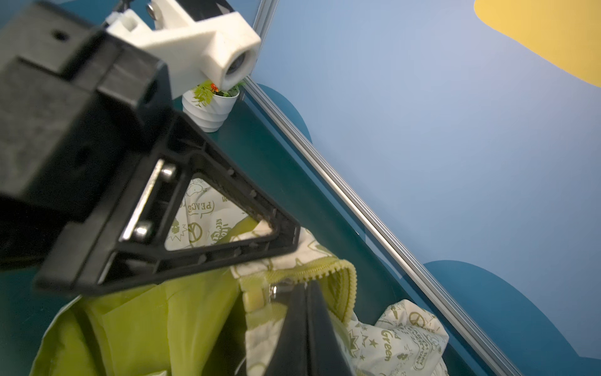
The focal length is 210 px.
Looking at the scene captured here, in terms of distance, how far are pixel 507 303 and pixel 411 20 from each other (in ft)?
1.906

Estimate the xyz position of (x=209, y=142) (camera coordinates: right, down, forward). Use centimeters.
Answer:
(-3.9, -1.2, 8.9)

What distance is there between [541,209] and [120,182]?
22.72 inches

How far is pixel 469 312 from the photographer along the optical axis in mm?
469

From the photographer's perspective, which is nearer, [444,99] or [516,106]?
[516,106]

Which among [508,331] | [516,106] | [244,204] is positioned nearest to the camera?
[244,204]

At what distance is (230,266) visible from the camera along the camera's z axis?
91mm

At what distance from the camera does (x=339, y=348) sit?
0.057 meters

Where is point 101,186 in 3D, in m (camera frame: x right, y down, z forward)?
(-0.062, 0.004, 0.065)

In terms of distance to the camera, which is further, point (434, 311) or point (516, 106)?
point (434, 311)

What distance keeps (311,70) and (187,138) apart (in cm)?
60.0

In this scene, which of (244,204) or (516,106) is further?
(516,106)

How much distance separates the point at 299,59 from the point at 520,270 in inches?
27.54

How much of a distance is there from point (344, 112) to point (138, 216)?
562mm

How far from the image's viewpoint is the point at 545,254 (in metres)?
0.381

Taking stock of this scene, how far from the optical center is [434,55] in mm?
432

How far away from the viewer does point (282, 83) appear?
696 mm

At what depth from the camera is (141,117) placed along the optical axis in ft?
0.195

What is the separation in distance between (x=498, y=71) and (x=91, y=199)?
55.1cm

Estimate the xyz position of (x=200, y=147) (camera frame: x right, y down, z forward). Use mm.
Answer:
(-43, -10, 88)

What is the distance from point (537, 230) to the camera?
382mm

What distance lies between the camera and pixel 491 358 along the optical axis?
1.361 ft

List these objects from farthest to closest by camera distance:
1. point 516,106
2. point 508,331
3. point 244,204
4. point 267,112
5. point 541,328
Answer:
point 267,112 → point 508,331 → point 541,328 → point 516,106 → point 244,204
